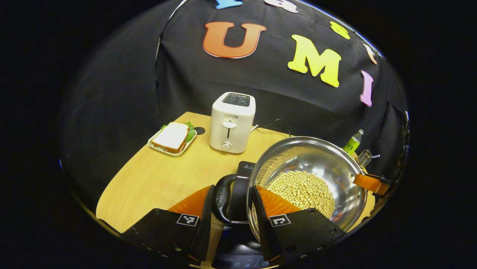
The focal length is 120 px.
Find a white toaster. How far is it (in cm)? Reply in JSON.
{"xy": [234, 105], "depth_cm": 31.3}
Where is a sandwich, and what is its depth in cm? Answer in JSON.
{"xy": [169, 140], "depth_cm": 31.8}
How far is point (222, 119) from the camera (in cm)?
30.1
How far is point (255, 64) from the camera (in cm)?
47.4
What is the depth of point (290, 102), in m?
0.565
